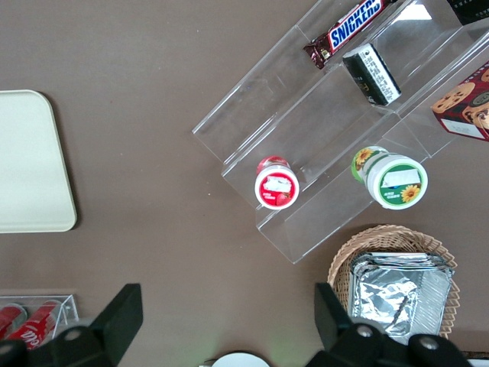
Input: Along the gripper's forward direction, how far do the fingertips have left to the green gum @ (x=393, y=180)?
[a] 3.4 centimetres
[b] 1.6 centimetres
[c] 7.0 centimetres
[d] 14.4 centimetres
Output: d
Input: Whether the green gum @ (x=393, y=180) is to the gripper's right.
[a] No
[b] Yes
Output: b
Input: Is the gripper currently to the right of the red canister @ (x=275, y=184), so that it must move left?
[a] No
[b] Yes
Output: a
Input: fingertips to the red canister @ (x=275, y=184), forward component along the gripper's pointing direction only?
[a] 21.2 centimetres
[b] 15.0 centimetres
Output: a
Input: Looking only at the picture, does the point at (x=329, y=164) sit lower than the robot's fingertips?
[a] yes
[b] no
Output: b
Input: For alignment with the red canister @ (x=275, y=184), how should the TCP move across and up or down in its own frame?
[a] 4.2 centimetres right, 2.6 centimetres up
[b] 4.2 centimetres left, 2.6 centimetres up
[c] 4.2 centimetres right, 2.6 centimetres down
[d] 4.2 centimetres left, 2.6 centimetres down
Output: a
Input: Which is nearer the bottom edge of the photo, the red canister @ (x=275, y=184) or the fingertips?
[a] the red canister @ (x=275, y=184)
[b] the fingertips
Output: b
